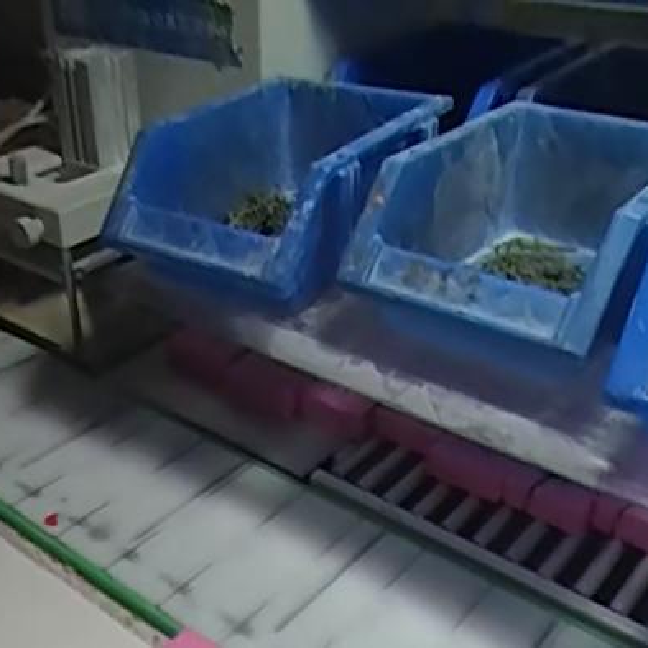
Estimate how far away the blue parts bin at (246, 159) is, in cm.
51.8
